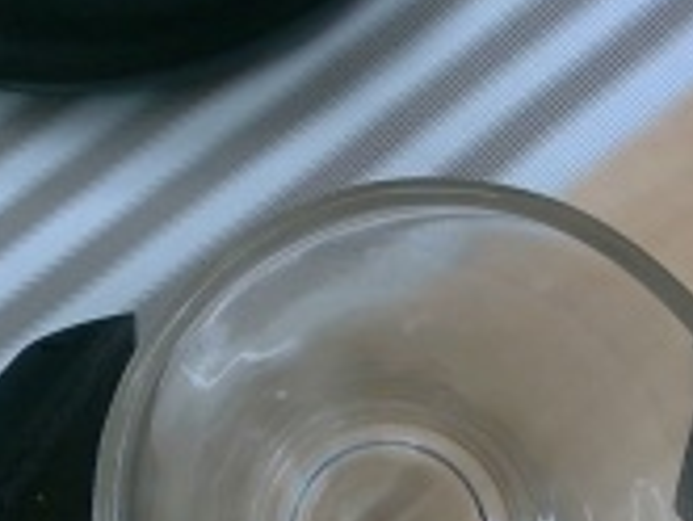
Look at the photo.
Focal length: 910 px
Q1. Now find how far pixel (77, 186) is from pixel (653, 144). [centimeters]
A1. 15.5 centimeters

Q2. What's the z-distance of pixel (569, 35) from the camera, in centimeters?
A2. 26.0 centimeters

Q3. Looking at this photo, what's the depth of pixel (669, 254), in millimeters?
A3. 238 millimeters

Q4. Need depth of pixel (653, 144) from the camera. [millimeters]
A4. 249 millimeters

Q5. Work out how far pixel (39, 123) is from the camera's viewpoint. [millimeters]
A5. 257 millimeters

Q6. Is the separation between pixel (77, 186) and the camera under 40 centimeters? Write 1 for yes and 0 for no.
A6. 1

